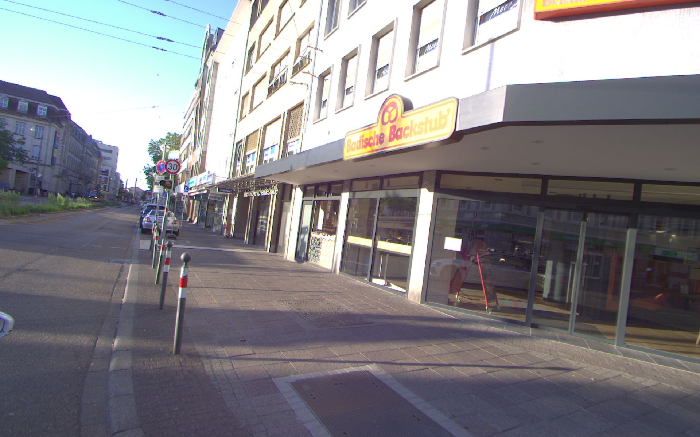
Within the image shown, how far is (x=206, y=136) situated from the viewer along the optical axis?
36.8m

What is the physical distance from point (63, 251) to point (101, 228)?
33.5 ft

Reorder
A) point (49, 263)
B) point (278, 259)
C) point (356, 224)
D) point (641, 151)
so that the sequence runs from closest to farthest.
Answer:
1. point (641, 151)
2. point (49, 263)
3. point (356, 224)
4. point (278, 259)

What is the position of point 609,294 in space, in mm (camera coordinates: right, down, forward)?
(5882, 1459, 8216)

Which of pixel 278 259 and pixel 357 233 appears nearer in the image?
pixel 357 233

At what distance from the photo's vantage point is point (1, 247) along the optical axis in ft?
27.8

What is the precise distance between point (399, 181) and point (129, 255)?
7.92 meters

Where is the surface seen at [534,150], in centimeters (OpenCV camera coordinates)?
(264, -108, 521)

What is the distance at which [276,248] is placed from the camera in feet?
53.3

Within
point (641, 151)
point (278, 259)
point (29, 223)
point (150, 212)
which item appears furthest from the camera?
point (150, 212)

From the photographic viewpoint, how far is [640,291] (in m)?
10.3

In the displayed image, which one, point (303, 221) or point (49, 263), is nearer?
point (49, 263)

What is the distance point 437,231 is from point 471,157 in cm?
185

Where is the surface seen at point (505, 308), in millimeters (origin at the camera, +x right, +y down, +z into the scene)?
(3387, 1716, 7946)

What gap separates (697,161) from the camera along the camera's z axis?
15.2 ft

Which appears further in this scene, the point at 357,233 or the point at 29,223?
the point at 29,223

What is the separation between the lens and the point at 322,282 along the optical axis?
8.45m

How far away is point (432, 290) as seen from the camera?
7.40 metres

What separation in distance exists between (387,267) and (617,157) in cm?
647

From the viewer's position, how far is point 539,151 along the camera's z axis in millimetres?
5239

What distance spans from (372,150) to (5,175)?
77.3m

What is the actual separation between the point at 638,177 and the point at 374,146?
4314 millimetres

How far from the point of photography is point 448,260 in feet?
24.9
